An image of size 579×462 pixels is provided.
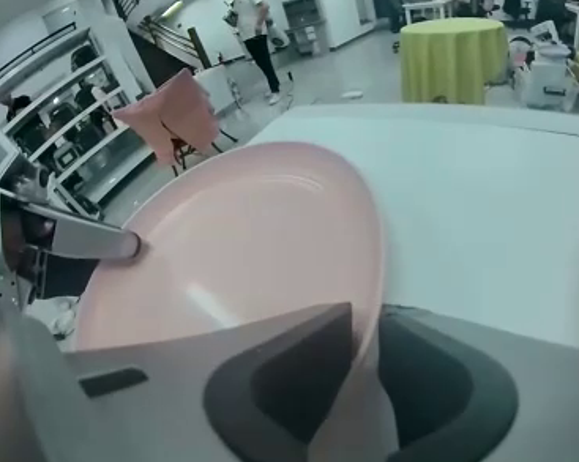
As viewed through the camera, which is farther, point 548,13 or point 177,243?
point 548,13

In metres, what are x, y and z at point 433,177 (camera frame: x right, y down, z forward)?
(0.111, -0.040, 0.159)

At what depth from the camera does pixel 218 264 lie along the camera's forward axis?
19.1cm

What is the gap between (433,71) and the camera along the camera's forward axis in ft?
2.888

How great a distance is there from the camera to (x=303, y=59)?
4.415m

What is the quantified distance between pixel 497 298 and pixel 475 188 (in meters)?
0.086

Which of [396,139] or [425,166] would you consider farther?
[396,139]

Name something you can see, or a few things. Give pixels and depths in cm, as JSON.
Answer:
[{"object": "large plate", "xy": [239, 248], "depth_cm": 18.7}, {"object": "yellow-green cloth", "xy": [450, 55], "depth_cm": 75.3}]

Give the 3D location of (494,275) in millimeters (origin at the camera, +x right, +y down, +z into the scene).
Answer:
(109, 30, 100)

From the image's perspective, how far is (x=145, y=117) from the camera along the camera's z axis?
155.1cm

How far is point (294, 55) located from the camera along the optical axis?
4597mm

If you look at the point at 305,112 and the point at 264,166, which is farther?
the point at 305,112

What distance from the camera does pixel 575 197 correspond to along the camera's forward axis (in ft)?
0.286

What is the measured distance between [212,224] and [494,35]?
55.64 inches

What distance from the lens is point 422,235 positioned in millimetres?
137

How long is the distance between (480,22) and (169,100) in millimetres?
2038

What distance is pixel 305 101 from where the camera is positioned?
2.549m

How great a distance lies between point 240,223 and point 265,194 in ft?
0.098
